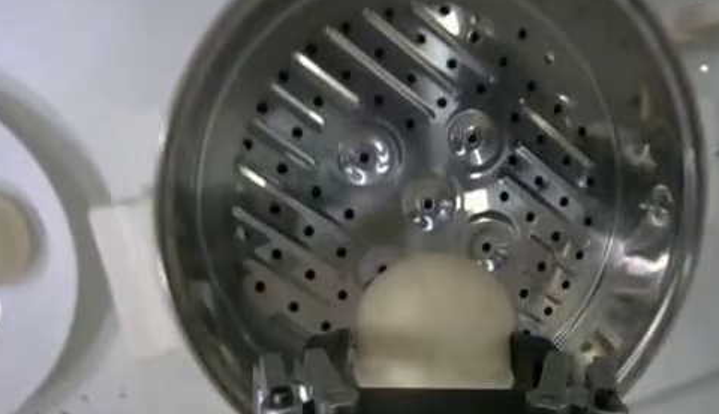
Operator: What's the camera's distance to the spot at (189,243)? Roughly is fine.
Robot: About 10 in
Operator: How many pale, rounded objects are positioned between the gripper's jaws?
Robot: One
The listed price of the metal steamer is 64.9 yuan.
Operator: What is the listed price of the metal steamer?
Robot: 64.9 yuan
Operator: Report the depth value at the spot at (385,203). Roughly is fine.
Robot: About 12 in
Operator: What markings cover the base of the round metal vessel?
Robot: Small dark holes and raised ridges
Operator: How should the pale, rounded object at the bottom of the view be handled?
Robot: Gently, without squeezing it too hard
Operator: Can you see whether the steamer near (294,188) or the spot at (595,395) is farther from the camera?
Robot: The steamer near (294,188)
